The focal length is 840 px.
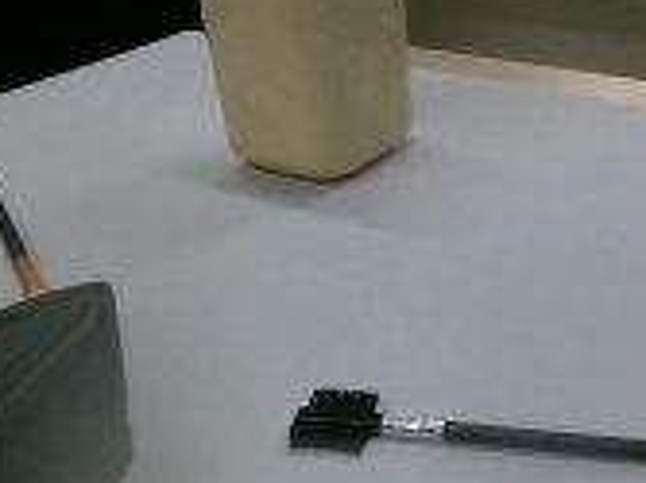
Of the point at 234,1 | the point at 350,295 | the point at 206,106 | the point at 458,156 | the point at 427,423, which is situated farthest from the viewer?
the point at 206,106

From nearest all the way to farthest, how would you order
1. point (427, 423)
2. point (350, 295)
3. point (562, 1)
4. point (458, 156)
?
point (427, 423)
point (350, 295)
point (458, 156)
point (562, 1)

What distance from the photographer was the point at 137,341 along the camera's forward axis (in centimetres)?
33.6

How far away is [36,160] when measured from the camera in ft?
1.71

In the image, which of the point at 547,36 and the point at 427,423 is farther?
the point at 547,36

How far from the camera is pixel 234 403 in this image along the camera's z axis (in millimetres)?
293

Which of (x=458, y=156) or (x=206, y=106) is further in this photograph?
(x=206, y=106)

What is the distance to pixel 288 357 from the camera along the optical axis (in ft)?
1.02

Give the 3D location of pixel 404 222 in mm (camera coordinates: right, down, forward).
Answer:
(39, -9, 392)

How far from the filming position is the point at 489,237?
369 mm

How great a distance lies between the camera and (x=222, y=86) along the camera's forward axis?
446 mm

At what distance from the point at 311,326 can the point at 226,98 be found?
0.17 m

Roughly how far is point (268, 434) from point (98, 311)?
0.649ft

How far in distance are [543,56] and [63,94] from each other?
4.057ft

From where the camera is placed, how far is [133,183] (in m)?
0.47

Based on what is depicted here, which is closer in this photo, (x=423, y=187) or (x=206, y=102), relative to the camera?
(x=423, y=187)

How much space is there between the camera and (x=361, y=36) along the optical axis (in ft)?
1.36

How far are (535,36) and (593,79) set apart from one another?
112.4cm

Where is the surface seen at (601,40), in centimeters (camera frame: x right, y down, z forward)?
(53.9, -39.1, 157.1)

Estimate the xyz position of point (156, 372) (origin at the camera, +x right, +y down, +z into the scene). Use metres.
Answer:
(-0.059, 0.048, 0.317)

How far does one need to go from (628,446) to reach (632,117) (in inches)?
10.98

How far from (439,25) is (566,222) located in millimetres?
1497

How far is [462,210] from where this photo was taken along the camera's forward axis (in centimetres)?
39.5
